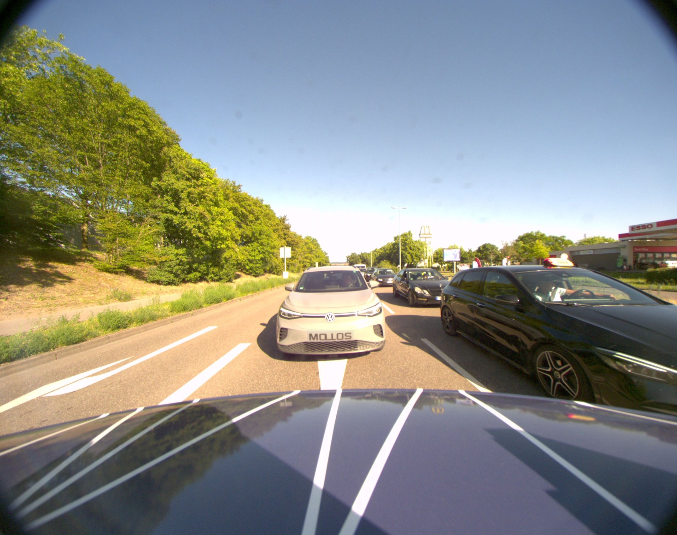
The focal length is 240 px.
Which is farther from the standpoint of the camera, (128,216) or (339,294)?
(128,216)

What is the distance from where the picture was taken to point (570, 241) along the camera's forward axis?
60423 mm

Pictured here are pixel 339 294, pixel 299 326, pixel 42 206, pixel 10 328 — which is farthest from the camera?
pixel 42 206

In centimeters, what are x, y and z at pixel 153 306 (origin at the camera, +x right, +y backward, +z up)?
(-733, -934, -144)

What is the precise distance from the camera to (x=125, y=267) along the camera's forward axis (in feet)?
43.1

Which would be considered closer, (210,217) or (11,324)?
(11,324)

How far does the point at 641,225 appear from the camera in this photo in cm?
2742

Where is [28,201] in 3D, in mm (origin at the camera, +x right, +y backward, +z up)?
(-13980, -10665, 3067)

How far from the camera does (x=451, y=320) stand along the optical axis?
202 inches

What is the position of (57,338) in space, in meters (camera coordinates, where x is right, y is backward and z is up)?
(-5.69, -4.80, -1.39)

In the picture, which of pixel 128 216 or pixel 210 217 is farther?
pixel 128 216

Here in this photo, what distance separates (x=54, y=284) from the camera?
33.0 ft

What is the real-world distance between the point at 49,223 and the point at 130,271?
4.82m

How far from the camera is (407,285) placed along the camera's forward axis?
982 centimetres

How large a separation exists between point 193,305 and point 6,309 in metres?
5.22

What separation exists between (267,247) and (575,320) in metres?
30.5

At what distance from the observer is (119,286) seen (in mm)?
12330

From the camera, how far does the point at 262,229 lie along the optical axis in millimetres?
27699

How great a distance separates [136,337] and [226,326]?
2.15 meters

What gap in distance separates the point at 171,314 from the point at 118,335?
2014 millimetres

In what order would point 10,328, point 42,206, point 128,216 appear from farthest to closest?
point 128,216
point 42,206
point 10,328

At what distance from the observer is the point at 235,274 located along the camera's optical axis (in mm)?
23053

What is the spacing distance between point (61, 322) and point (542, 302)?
12131mm
